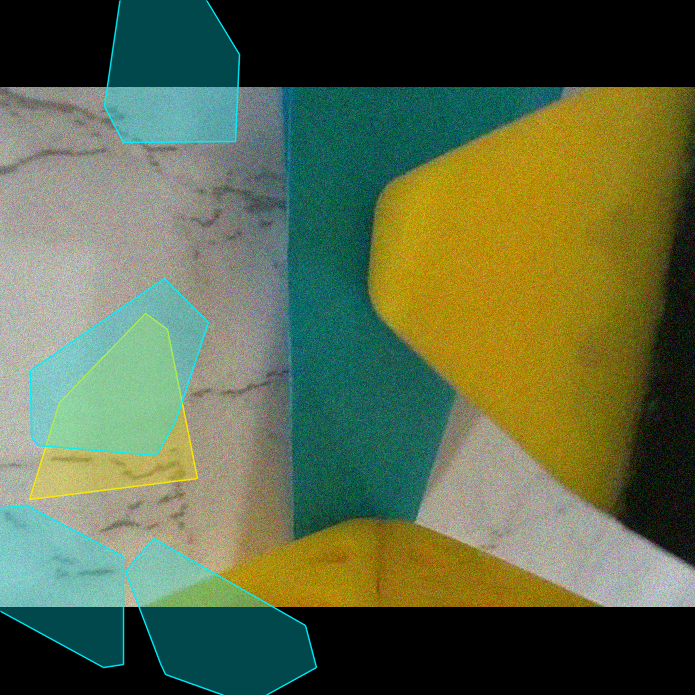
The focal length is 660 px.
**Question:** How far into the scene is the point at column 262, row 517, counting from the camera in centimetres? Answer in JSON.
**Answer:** {"result_cm": 8.4}

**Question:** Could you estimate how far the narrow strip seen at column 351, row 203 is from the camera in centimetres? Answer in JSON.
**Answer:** {"result_cm": 8.2}

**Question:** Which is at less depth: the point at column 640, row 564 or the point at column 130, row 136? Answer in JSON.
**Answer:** {"result": "point at column 130, row 136"}

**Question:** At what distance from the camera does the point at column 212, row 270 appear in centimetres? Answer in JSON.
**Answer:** {"result_cm": 7.7}

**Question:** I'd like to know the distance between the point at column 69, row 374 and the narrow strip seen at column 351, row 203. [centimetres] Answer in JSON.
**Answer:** {"result_cm": 3.8}

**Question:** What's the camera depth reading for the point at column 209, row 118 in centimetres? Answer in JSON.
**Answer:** {"result_cm": 7.4}

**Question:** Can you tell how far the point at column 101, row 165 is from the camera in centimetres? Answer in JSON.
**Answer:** {"result_cm": 6.9}

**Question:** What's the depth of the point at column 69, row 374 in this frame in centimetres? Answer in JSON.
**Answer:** {"result_cm": 7.0}

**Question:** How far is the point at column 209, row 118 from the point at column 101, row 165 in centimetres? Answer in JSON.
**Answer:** {"result_cm": 1.3}

